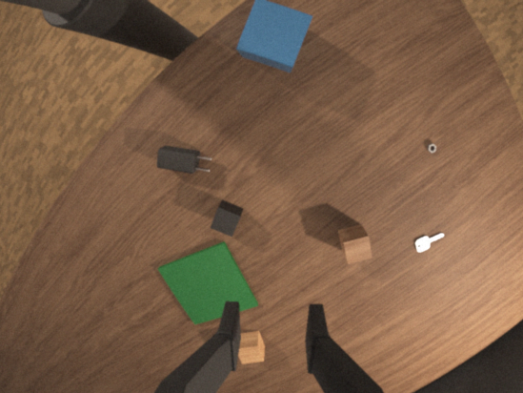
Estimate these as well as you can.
In order to align with the nut, should the arm translate left or right? -> Right
How should the jaws travel relative to themselves to get to the block at (251, 347) (meters)? -> Left: 0.03m, down: 0.21m, forward: 0.19m
Figure out the three-component gripper-frame offset to the plug. Report lengths in meters. -> Left: 0.10m, up: 0.04m, forward: 0.20m
How far ahead of the fingertips, in the direction they point, is the nut (meters)? -> 0.22m
Per the end effector's camera, does it need to go up or down to point at the nut? -> Up
how far left-right is the block at (354, 243) relative to the hand
Report lengths in meters. -> Right: 0.09m
Is the block at (227, 217) to your left, gripper-wise? -> Yep
How far is it from the fingertips to the tile at (208, 282) (meters)? -> 0.27m
